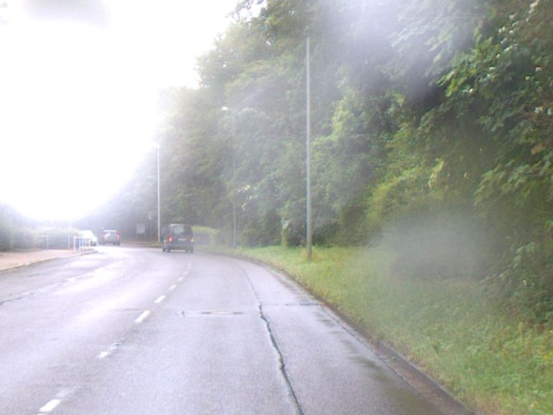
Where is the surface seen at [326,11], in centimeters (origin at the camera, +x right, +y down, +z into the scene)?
(68, -252, 1800)

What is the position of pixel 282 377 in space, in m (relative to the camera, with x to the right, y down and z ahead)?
(0.06, 1.68, 13.76)

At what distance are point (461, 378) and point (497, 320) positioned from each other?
3.64 metres

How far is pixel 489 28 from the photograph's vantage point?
13.4 m

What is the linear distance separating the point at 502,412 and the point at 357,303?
11.3 metres

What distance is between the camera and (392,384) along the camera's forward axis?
1321 cm

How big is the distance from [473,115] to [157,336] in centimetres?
554

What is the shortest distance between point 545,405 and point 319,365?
5.18 meters

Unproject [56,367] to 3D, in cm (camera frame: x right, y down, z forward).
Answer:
(-231, 160, 1398)

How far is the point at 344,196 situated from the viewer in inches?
2336

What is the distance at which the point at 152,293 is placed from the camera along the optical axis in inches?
1159

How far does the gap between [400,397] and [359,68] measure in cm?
784

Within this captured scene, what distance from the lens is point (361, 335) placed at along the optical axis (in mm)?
18652

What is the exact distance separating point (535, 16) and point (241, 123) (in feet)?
201

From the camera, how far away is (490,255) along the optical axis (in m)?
21.5

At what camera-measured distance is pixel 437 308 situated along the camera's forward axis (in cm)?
1809

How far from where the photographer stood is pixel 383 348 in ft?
55.1

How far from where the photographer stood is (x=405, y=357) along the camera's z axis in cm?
1559
